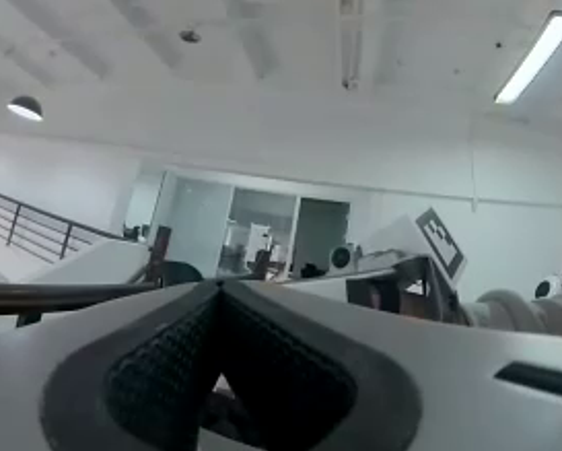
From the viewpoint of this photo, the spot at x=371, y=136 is 3.60 m away.
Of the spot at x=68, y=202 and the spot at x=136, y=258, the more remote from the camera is the spot at x=68, y=202.
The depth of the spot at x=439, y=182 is 3.44 m.
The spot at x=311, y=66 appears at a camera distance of 3.56 m.
